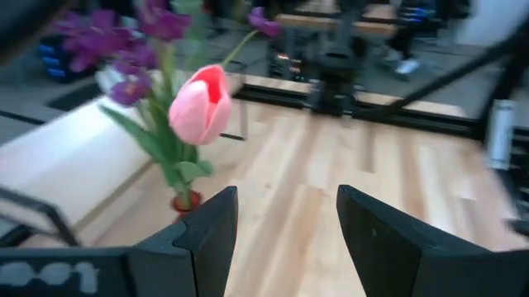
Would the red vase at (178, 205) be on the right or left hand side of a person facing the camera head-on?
right
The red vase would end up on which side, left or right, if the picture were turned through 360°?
left
